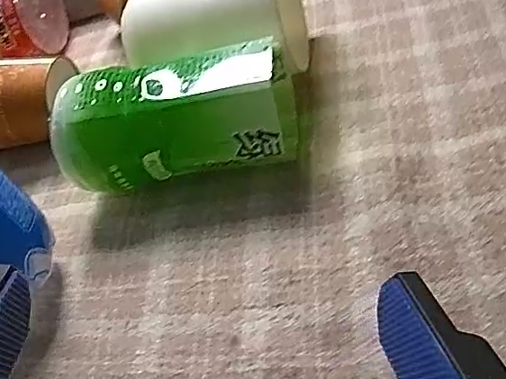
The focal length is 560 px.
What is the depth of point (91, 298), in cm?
25.7
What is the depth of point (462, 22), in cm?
29.9
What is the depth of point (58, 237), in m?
0.30
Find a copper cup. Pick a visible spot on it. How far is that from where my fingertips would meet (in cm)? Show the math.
Where the fingertips would meet: at (203, 285), depth ≈ 12.9 cm
Copper cup: at (3, 101), depth ≈ 33.6 cm
Ahead = object depth − fingertip depth = 33.6 − 12.9 = 20.7 cm
Right of the fingertips ≈ -12.5 cm
Down from the fingertips ≈ -5.6 cm
Total distance = √(ahead² + right² + down²) = √(20.7² + (-12.5)² + (-5.6)²) = 24.8 cm
